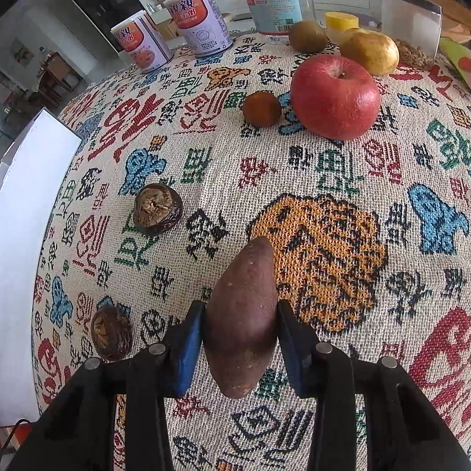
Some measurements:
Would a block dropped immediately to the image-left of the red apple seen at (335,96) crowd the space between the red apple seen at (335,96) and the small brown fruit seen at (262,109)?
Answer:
Yes
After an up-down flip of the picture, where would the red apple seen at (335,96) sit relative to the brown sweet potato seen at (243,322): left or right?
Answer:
Right
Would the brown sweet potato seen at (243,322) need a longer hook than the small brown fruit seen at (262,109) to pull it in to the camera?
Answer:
No
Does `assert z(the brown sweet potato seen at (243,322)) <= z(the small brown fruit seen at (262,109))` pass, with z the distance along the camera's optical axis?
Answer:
Yes
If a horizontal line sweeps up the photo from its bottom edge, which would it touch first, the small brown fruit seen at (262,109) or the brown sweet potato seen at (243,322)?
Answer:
The brown sweet potato
